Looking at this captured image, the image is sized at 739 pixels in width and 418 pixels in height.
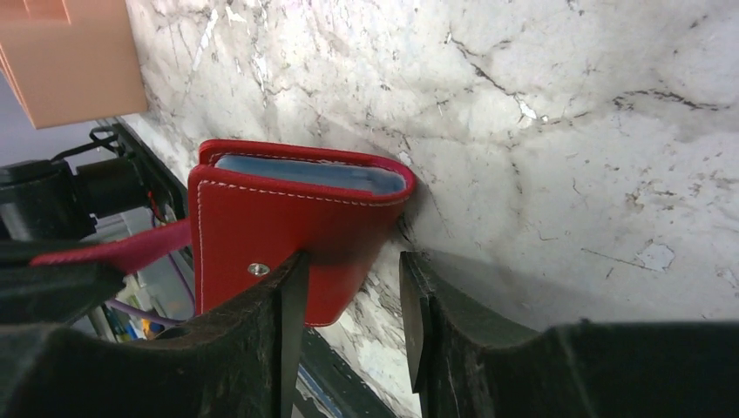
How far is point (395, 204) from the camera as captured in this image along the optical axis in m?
0.13

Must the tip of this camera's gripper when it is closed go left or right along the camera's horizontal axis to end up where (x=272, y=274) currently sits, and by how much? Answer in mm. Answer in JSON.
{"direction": "left", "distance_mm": 24}

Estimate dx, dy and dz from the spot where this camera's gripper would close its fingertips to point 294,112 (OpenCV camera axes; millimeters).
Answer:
(-31, -67, 36)

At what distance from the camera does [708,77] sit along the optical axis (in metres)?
0.07

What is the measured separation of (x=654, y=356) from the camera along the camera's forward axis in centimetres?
3.2

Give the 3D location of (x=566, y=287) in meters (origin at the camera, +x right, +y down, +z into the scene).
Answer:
(0.058, 0.023, 0.113)

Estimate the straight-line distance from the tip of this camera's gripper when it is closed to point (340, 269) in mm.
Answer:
12

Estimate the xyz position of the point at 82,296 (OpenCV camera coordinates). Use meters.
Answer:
(-0.105, 0.031, 0.135)

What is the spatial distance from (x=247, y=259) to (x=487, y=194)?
0.302 ft

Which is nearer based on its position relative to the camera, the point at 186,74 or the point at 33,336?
the point at 33,336

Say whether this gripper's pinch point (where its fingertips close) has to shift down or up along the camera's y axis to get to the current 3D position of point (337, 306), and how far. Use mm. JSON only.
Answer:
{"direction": "down", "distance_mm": 27}

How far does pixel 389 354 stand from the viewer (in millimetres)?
198

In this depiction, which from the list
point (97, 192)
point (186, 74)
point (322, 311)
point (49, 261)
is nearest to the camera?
point (49, 261)

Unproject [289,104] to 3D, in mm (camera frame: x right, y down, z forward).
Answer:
(-41, -53, 186)

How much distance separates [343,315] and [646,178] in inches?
6.63

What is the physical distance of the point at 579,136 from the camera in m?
0.10

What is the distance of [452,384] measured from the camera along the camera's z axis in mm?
64

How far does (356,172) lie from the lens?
0.14 m

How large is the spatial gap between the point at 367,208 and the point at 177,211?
336 mm

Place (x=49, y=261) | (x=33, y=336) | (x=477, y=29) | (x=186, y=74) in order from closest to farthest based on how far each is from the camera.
(x=33, y=336) → (x=477, y=29) → (x=49, y=261) → (x=186, y=74)

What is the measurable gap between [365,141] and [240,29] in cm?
10.1

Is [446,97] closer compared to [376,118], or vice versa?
[446,97]

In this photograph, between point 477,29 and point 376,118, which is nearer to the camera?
point 477,29

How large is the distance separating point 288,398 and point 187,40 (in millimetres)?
238

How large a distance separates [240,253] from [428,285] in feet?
0.25

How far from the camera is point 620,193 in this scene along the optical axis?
0.09 m

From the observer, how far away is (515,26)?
0.10 metres
